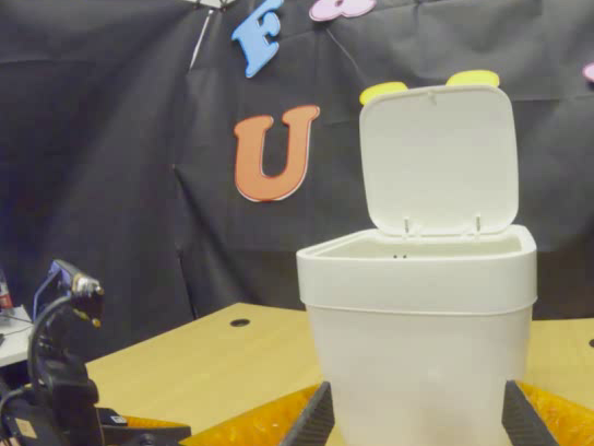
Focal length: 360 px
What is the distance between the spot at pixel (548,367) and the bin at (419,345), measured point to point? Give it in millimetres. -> It comes to 388 mm.
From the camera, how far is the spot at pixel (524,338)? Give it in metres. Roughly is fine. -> I'd say 0.20 m.
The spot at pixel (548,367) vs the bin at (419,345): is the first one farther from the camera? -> yep
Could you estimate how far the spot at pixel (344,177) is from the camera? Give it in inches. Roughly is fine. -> It's roughly 35 in from the lens.
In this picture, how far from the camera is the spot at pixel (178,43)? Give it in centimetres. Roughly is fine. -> It's about 118 cm away.
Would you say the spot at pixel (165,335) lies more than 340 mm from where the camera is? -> yep
